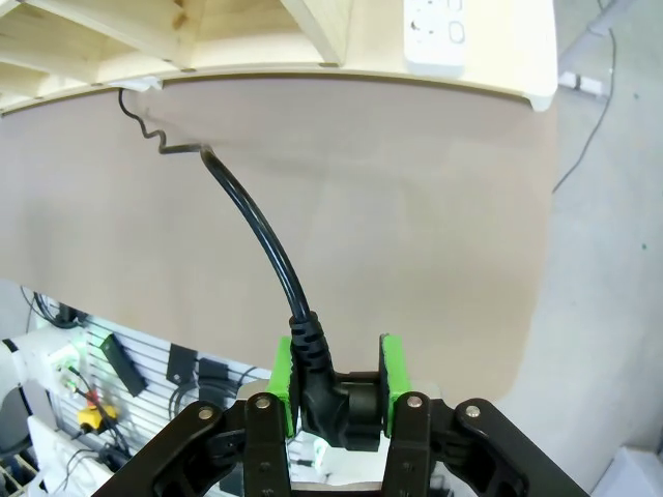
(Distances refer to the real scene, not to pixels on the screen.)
How far is pixel 524,428 from pixel 605,240?

0.83 m

How far is pixel 583,345 from pixel 623,238?

0.45 m

How far is pixel 382,96 from pixel 500,36?

0.17 m

Where along the depth axis is pixel 382,96, counting from the camera?

0.44 m

Is the camera closer to pixel 468,88 than to pixel 605,240?

yes

Estimate the depth separation of pixel 524,428 relative to pixel 500,36.

0.96 m

What is the distance between the camera and pixel 623,238?

1.16 m

Along the viewing direction, how far away is pixel 583,345?

1.23 m

